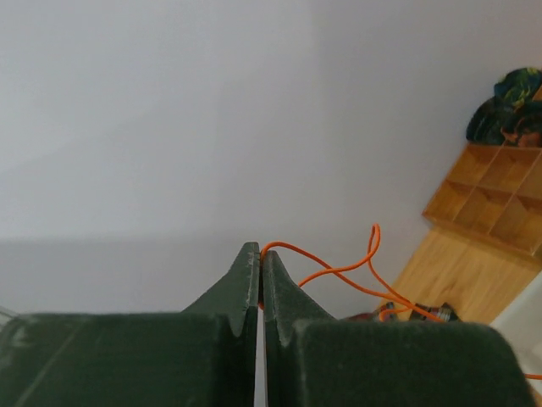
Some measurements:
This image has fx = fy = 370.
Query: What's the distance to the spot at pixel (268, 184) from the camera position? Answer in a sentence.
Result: In camera coordinates, the spot at pixel (268, 184) has a depth of 69.9 centimeters.
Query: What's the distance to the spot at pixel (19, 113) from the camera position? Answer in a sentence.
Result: In camera coordinates, the spot at pixel (19, 113) has a depth of 57.2 centimeters.
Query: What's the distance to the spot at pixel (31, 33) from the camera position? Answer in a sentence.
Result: In camera coordinates, the spot at pixel (31, 33) has a depth of 55.1 centimeters.
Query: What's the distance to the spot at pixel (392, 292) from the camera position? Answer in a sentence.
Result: In camera coordinates, the spot at pixel (392, 292) has a depth of 78.5 centimeters.
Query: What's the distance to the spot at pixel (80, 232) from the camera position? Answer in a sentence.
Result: In camera coordinates, the spot at pixel (80, 232) has a depth of 63.6 centimeters.
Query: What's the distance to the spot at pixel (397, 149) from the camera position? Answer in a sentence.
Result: In camera coordinates, the spot at pixel (397, 149) has a depth of 74.3 centimeters.
